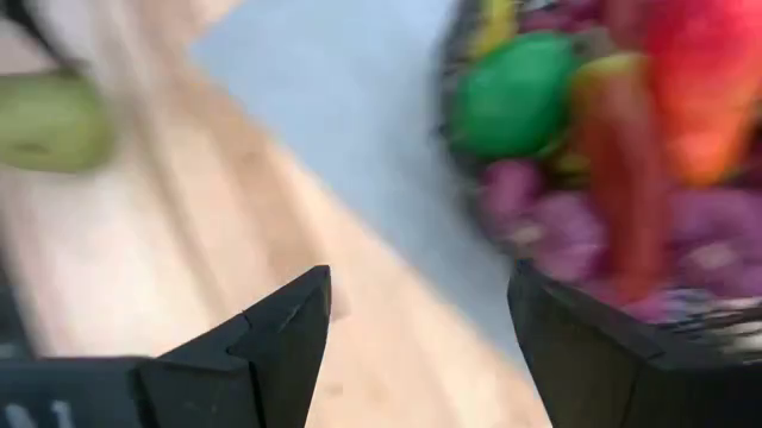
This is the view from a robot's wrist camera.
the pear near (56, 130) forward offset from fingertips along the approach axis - 18.7cm
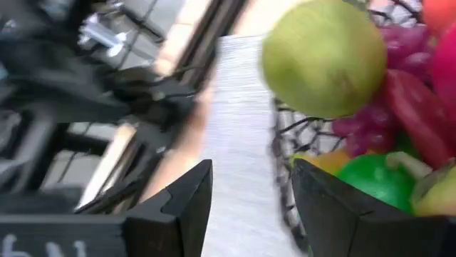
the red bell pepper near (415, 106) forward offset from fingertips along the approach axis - 2.0cm
